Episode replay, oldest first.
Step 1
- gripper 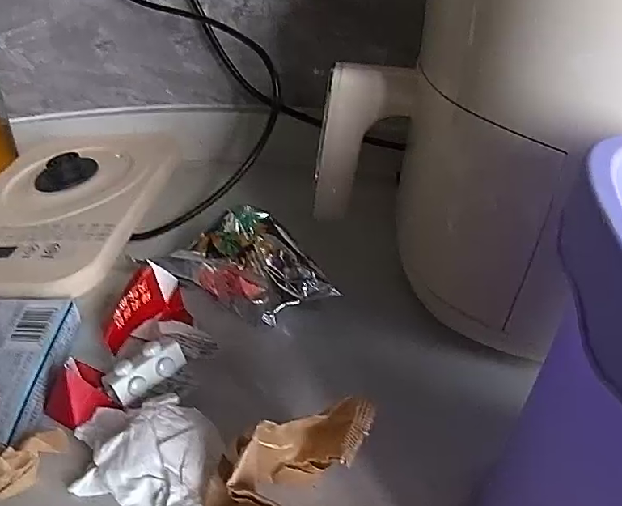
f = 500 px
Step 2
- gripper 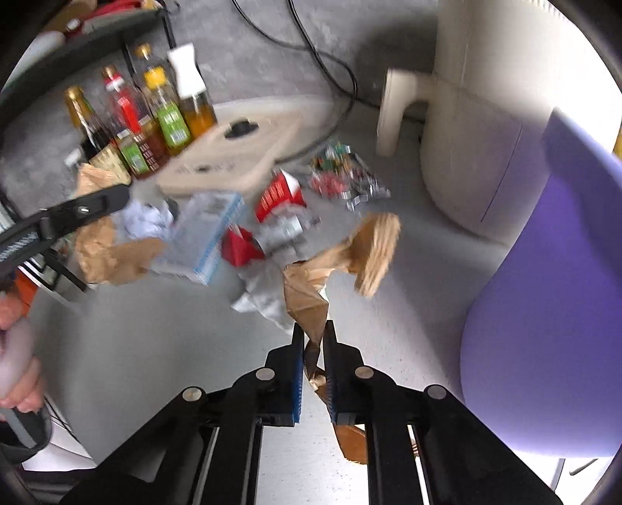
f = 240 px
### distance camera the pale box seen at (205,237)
21.0 cm

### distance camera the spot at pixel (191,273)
19.4 cm

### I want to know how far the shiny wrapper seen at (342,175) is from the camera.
20.6 cm

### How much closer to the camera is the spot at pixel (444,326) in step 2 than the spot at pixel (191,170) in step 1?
28.4 cm

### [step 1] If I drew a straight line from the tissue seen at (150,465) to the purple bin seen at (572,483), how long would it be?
16.8 cm

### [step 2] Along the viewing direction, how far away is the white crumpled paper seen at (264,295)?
18.5 cm

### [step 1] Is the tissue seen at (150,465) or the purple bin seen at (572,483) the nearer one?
the purple bin

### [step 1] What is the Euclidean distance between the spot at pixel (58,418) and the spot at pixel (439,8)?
29.7 cm

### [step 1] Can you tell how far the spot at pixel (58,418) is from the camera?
22.1 cm

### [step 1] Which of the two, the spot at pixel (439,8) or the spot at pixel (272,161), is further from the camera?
the spot at pixel (272,161)

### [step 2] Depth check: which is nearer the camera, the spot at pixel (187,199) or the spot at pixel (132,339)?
the spot at pixel (132,339)

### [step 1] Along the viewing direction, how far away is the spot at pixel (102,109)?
45.5 cm

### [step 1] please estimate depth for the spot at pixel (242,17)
39.8 cm

